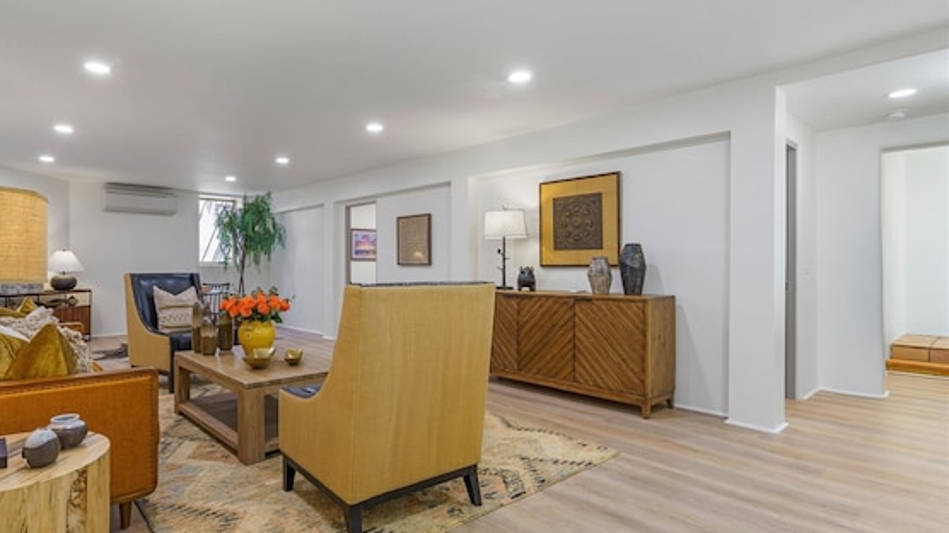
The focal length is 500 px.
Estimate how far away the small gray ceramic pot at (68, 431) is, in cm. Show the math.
Opposite edges: (58, 415), (76, 447)
True size ~ 11.8 cm
Apparent size = sqrt((76 - 58)**2 + (447 - 415)**2) = 37 px
Distance from the camera = focal length * true size / apparent size = 500 * 11.8 / 37 = 159.5 cm
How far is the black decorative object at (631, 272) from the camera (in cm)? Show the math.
Opposite edges: (632, 242), (632, 295)
True size ~ 42.2 cm
Apparent size = 295 - 242 = 53 px
Distance from the camera = focal length * true size / apparent size = 500 * 42.2 / 53 = 398.1 cm
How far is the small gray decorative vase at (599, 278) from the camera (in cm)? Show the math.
Opposite edges: (599, 256), (599, 295)
True size ~ 32.0 cm
Apparent size = 295 - 256 = 39 px
Distance from the camera = focal length * true size / apparent size = 500 * 32.0 / 39 = 410.3 cm
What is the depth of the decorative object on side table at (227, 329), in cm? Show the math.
Opposite edges: (225, 312), (225, 351)
True size ~ 29.3 cm
Apparent size = 351 - 312 = 39 px
Distance from the camera = focal length * true size / apparent size = 500 * 29.3 / 39 = 375.6 cm
